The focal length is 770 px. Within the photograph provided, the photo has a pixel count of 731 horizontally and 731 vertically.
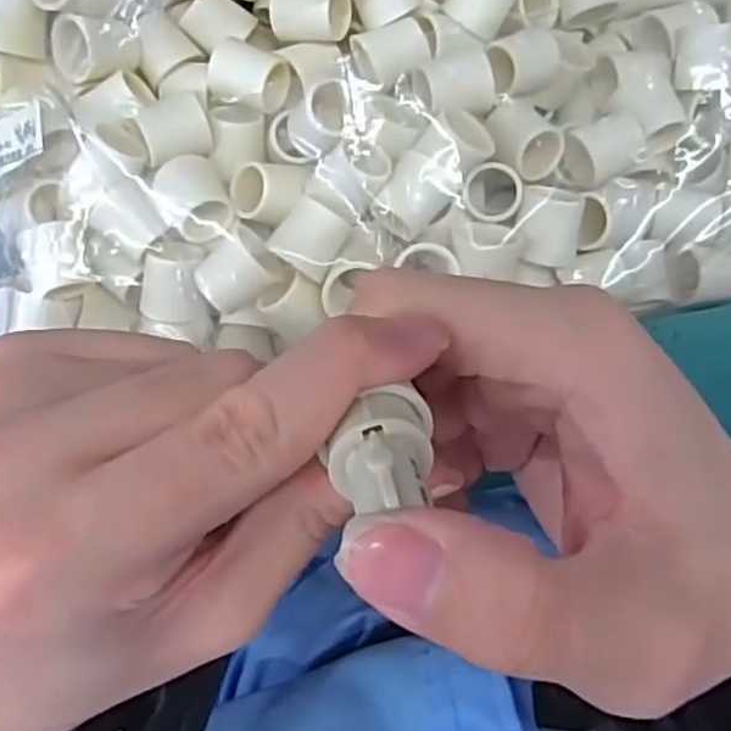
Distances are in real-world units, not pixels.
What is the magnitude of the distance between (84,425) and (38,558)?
0.025 m

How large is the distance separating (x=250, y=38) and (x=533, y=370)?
0.622 ft

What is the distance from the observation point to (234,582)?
171mm

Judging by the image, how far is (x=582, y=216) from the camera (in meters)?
0.259

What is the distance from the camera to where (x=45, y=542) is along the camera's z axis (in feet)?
0.444

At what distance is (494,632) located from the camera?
4.81 inches

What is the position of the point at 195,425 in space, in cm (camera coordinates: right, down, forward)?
(-3.2, 1.0, 14.6)

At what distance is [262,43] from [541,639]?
0.238m

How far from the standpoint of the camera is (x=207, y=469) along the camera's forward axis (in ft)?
0.466

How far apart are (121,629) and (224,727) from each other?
200mm

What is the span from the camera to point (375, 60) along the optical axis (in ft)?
0.864

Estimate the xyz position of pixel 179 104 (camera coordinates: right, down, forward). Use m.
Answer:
(-0.064, -0.091, 0.257)

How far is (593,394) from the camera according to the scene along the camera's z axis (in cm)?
15.5

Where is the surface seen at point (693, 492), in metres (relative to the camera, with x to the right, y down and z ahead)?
(0.066, 0.024, 0.160)

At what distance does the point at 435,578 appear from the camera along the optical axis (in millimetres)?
126

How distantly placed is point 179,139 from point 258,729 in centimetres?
22.9

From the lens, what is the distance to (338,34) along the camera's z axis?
27.3 centimetres
